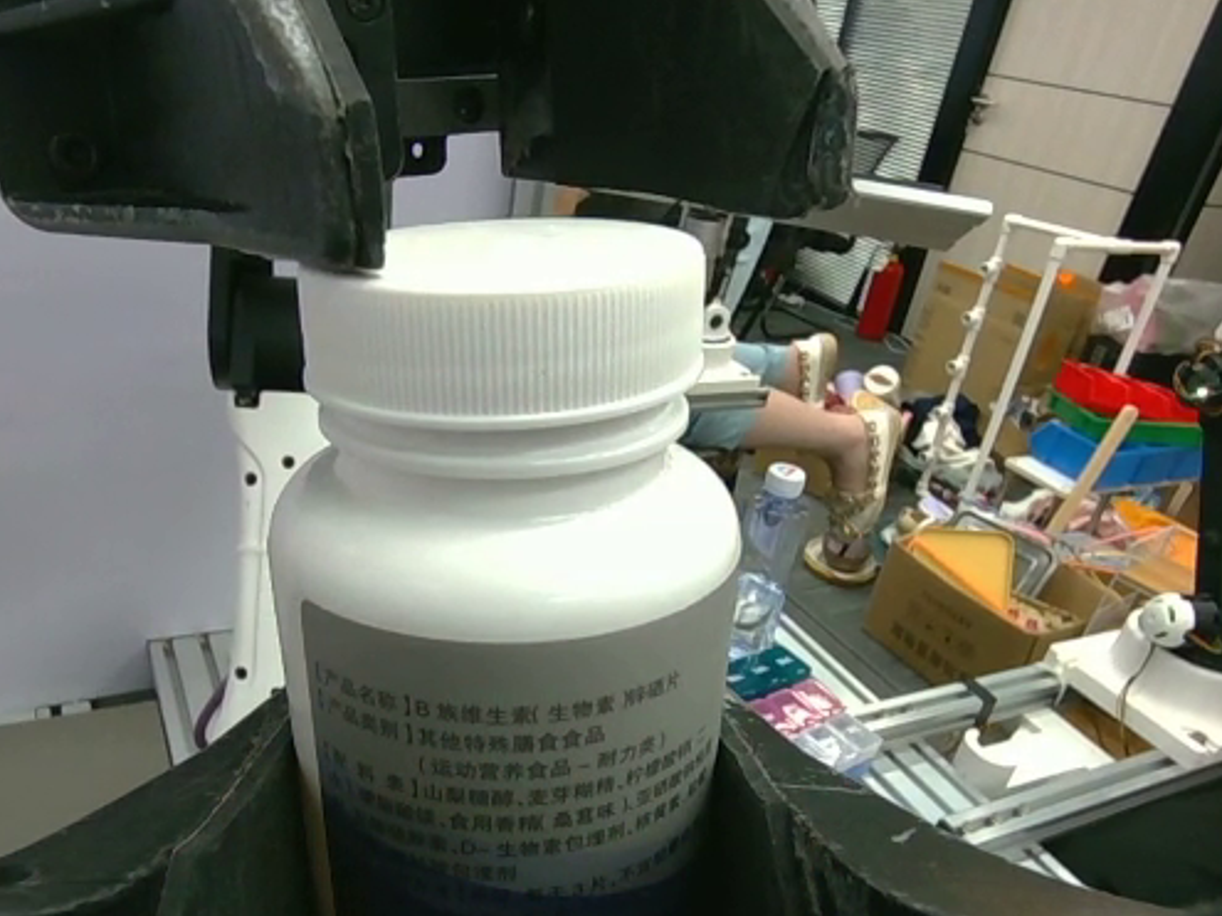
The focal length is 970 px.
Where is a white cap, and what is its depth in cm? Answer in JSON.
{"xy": [492, 322], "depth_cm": 7.9}
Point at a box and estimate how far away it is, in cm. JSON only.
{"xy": [941, 630], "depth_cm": 226.0}
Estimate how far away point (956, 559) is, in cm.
232.9
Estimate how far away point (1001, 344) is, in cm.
313.3
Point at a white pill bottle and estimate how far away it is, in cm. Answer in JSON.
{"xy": [502, 556], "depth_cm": 8.8}
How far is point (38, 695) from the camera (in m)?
0.80
